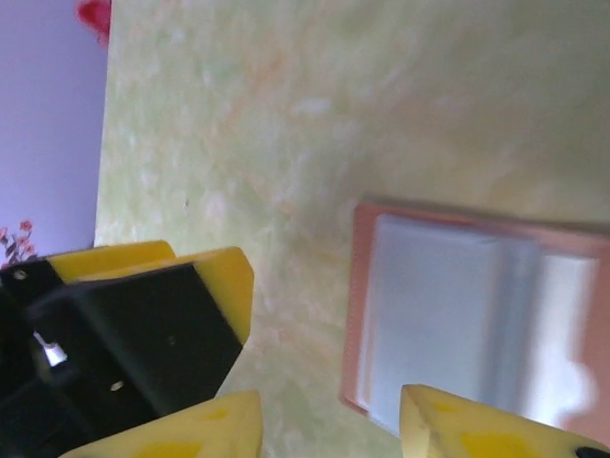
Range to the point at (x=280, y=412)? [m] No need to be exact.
0.27 meters

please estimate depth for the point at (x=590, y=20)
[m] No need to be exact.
0.14 meters

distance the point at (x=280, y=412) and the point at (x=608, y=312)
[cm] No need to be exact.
20 centimeters

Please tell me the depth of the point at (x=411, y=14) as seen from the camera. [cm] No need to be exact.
19 centimeters

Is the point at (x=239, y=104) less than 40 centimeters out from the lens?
yes

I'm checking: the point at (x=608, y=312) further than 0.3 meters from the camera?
no

